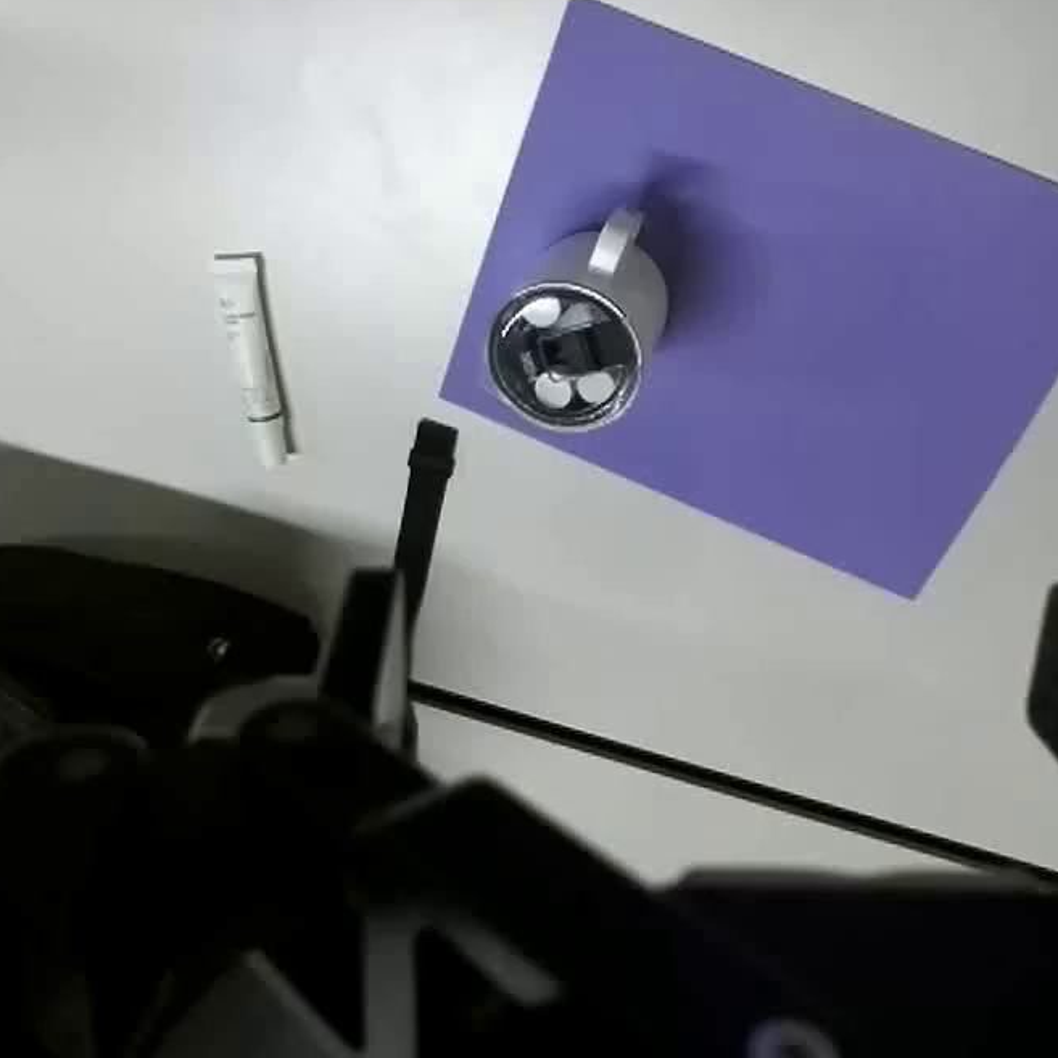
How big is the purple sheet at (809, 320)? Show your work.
True size ≈ 32.6 cm
Endpoints: (505, 199), (1034, 411)
Size in the image = √((1034 − 505)² + (411 − 199)²) = 570 px
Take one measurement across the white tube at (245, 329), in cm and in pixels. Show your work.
True size ≈ 14.6 cm
Endpoints: (234, 254), (267, 467)
Size in the image = √((267 − 234)² + (467 − 254)²) = 216 px
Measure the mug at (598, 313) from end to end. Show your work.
True size ≈ 11.4 cm
Endpoints: (520, 415), (646, 253)
Size in the image = √((646 − 520)² + (415 − 253)²) = 205 px
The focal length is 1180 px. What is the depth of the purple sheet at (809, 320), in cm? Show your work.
Depth = focal length × true size ÷ size in the image = 1180 × 32.6 ÷ 570 = 67.5 cm
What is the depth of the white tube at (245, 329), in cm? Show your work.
Depth = focal length × true size ÷ size in the image = 1180 × 14.6 ÷ 216 = 79.8 cm
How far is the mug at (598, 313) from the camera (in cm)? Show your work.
Depth = focal length × true size ÷ size in the image = 1180 × 11.4 ÷ 205 = 65.6 cm
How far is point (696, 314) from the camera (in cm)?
69.6
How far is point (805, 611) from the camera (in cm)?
77.5
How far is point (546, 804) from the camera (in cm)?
91.6
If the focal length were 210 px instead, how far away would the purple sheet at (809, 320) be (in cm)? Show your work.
Depth = focal length × true size ÷ size in the image = 210 × 32.6 ÷ 570 = 12.0 cm
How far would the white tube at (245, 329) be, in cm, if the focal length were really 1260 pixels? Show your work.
Depth = focal length × true size ÷ size in the image = 1260 × 14.6 ÷ 216 = 85.2 cm
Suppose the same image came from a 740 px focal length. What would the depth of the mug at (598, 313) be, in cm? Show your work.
Depth = focal length × true size ÷ size in the image = 740 × 11.4 ÷ 205 = 41.2 cm
